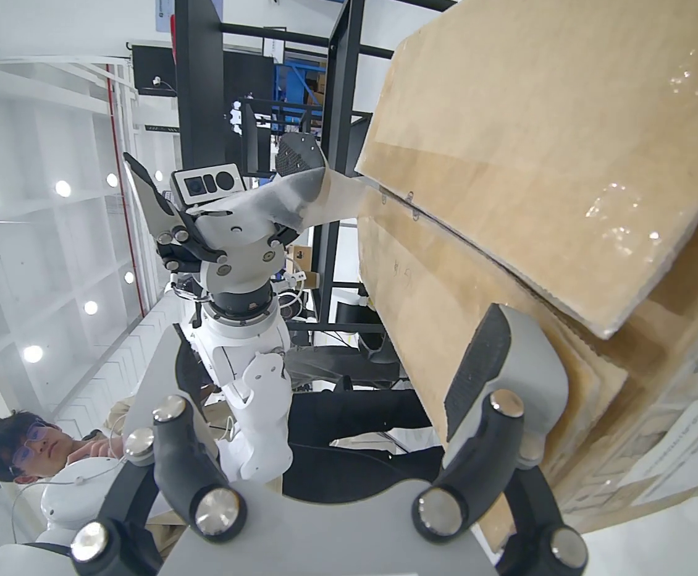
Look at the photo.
Operator: How far away from the viewer does point (583, 6) sit (centimeters)? Round it.
Robot: 9 cm
Operator: Depth reading at point (290, 423) (centimeters)? Round it.
Robot: 87 cm
Operator: Tell me how far it is between point (488, 198) and point (21, 474). Answer in centimeters. Round it.
Robot: 129 cm
Operator: Hey, which is nearer the camera, point (325, 12) or point (642, 46)?
Robot: point (642, 46)
Operator: How far from the camera would you say point (580, 44) is (centimeters)? Round it.
Robot: 9 cm
Operator: What depth would a depth sensor at the camera report for point (21, 474) (centimeters)? Round it.
Robot: 74 cm
Operator: Report the depth value at point (488, 198). Answer in centimeters. Round it.
Robot: 12 cm
